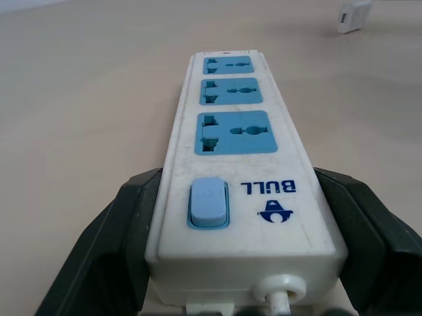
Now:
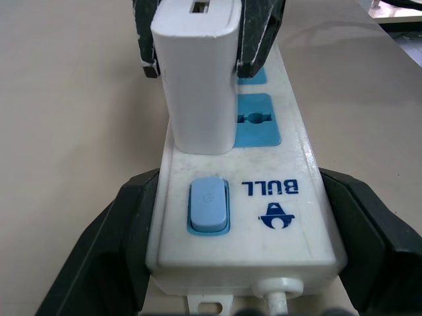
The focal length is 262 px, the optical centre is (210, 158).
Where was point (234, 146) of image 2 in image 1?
moved
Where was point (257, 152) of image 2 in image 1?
moved
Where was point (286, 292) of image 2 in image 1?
on the gripper
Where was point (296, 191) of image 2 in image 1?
moved
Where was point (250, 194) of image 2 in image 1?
moved
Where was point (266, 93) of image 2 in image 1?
moved
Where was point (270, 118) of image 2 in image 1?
moved
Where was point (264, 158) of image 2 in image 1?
moved
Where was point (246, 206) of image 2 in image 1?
moved
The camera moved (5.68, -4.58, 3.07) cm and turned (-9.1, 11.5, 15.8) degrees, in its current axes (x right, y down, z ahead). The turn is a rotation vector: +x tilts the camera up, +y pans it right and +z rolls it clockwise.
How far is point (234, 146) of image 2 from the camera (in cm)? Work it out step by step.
Same point in image 1: it moved, so can't triangulate
Depth by eye ≈ 10.0 cm
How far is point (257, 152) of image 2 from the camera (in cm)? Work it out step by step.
Same point in image 1: it moved, so can't triangulate
Depth by eye ≈ 9.7 cm
